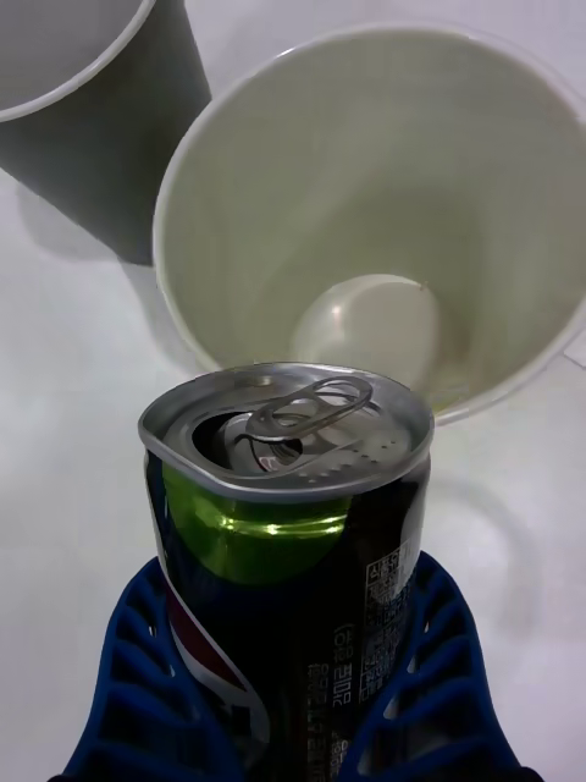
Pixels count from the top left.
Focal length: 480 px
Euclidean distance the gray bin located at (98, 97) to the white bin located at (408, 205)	212 mm
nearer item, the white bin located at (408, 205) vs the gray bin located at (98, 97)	the gray bin
